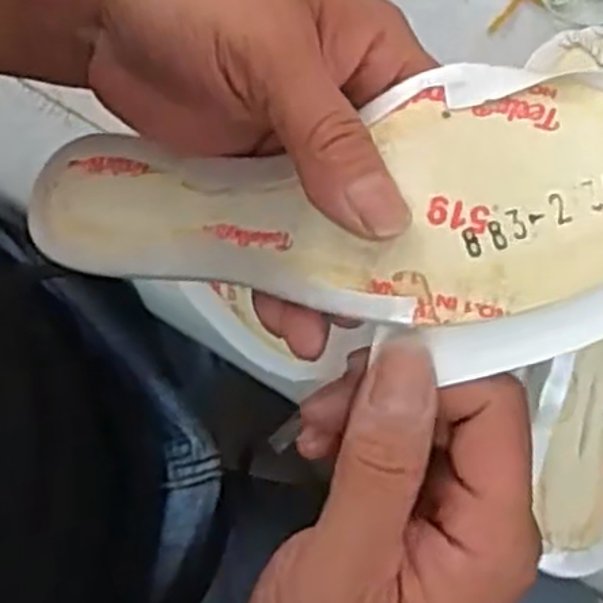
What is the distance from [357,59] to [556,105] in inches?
2.54

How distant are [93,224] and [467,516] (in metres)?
0.17

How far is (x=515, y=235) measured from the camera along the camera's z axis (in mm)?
249

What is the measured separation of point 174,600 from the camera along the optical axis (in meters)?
0.50

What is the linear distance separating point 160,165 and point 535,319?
151 millimetres

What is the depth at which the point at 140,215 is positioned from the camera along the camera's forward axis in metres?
0.32

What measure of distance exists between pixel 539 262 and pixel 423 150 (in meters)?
0.05

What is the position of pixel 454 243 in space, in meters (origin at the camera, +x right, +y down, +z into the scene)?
(0.045, -0.017, 0.252)

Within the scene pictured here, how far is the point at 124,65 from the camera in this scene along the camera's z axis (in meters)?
0.28

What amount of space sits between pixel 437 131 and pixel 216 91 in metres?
0.07

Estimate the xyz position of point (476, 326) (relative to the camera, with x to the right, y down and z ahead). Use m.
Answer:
(0.051, 0.007, 0.253)

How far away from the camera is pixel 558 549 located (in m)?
0.39

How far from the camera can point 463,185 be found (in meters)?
0.25

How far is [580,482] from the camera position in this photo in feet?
1.27

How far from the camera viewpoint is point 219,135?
0.30 metres

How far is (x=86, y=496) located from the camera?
45.8cm

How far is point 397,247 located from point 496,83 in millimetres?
60

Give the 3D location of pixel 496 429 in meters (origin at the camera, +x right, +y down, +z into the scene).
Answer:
(0.056, 0.036, 0.251)
